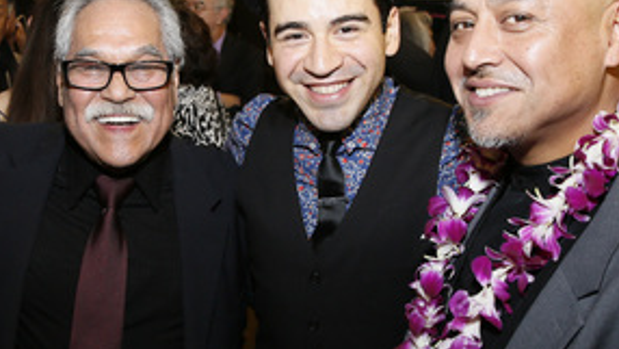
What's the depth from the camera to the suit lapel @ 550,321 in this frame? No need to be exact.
about 791 mm
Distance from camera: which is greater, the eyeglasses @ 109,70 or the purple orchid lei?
the eyeglasses
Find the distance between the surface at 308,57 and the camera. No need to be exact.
about 1048 mm
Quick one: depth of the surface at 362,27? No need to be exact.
about 1062 mm
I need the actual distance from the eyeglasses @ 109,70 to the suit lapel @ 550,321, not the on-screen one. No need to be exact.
about 594 mm
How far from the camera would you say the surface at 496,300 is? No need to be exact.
about 921 mm
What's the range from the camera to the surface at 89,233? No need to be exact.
about 1086 mm
